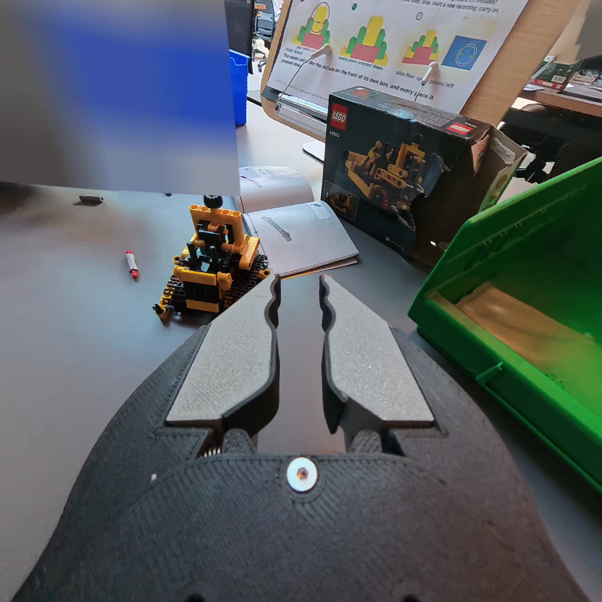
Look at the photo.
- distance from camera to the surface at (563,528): 14.1 cm
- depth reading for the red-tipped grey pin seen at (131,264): 23.5 cm
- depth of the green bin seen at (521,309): 24.4 cm
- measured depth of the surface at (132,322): 20.5 cm
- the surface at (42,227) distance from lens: 26.9 cm
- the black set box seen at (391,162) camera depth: 23.7 cm
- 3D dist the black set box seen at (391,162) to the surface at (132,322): 26.7 cm
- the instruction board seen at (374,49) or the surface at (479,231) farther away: the instruction board seen at (374,49)
